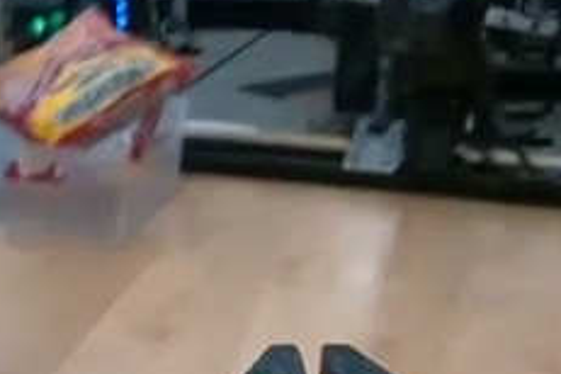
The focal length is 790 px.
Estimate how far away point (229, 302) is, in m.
0.53
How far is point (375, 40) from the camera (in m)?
0.58
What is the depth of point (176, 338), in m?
0.48
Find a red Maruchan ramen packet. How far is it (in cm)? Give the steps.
Pixel: (95, 83)
Endpoints: (16, 128), (153, 43)
Span in pixels = sqrt((153 - 16)^2 + (128 - 43)^2) = 161 px
True span: about 13.0 cm
Depth = focal length * true span / span in pixels = 790 * 13.0 / 161 = 63.8 cm
